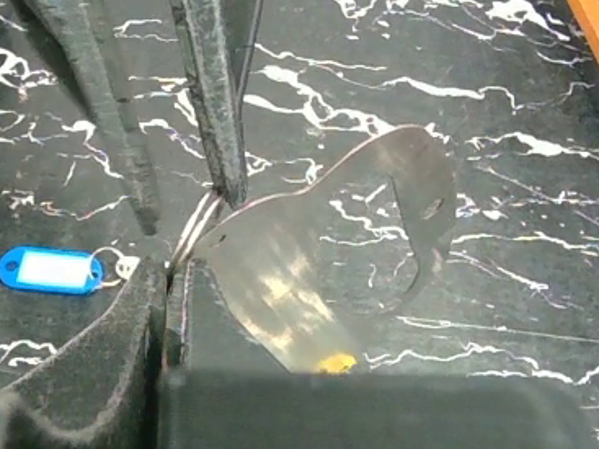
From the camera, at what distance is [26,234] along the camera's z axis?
335mm

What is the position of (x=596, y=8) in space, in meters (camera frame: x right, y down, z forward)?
(0.198, -0.146, 0.497)

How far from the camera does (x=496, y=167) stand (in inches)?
16.87

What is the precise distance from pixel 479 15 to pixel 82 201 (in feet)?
1.019

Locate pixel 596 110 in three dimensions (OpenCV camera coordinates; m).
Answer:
(0.188, -0.074, 0.475)

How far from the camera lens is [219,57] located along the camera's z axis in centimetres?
13.4

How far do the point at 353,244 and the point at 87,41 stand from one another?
0.852 feet

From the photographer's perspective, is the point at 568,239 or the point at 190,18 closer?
the point at 190,18

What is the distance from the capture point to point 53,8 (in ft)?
0.417

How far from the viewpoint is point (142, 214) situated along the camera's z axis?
0.148 metres

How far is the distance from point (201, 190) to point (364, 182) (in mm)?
92

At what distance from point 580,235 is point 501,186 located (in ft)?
0.160

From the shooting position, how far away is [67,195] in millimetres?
353

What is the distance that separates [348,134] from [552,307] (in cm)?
14.2

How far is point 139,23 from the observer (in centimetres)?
43.0

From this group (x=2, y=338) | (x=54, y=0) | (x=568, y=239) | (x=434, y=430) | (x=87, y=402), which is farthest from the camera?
(x=568, y=239)

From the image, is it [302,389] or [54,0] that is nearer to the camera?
[302,389]

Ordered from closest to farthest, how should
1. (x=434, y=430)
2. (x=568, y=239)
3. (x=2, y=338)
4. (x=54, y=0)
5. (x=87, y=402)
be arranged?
(x=434, y=430) → (x=87, y=402) → (x=54, y=0) → (x=2, y=338) → (x=568, y=239)

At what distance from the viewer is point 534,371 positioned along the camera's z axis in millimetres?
360

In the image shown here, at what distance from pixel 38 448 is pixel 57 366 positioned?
0.152ft

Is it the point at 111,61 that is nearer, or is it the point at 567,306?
the point at 111,61

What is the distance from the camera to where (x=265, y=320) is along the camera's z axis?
1.132ft

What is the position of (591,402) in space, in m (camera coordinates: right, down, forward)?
(0.136, 0.084, 0.358)
